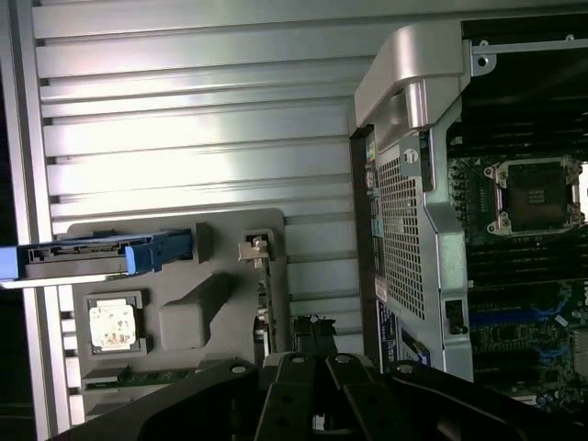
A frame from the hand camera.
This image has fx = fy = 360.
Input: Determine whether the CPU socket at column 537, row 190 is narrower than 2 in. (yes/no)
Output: No.
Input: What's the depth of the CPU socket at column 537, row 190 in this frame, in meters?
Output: 0.355 m.
